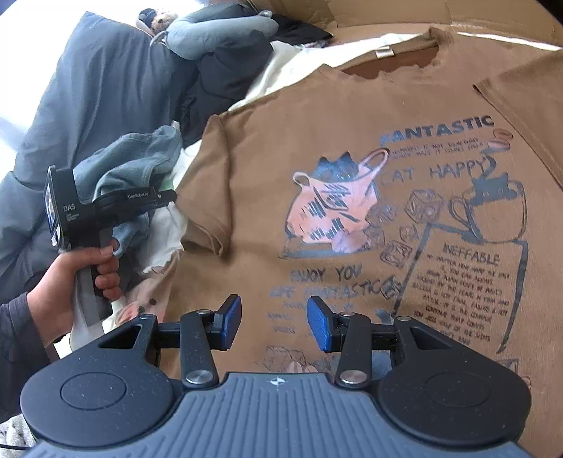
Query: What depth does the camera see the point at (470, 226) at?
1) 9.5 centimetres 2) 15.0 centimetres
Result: 2) 15.0 centimetres
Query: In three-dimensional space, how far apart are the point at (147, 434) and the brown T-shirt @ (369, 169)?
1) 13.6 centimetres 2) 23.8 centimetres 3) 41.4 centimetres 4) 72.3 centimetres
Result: 2) 23.8 centimetres
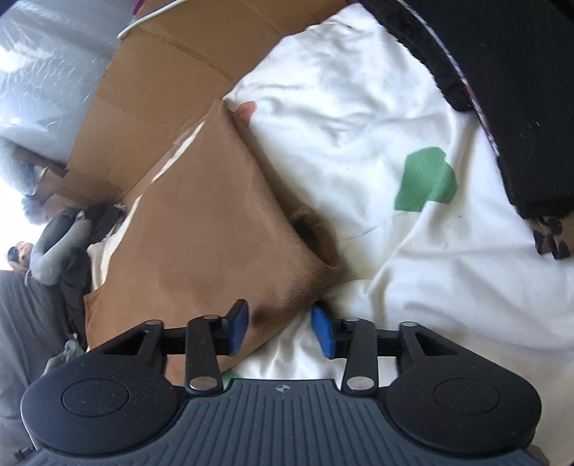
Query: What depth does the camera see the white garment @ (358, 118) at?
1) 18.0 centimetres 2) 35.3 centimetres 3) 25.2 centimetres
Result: 1) 18.0 centimetres
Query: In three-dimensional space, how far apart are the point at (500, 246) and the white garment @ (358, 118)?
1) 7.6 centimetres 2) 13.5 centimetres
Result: 2) 13.5 centimetres
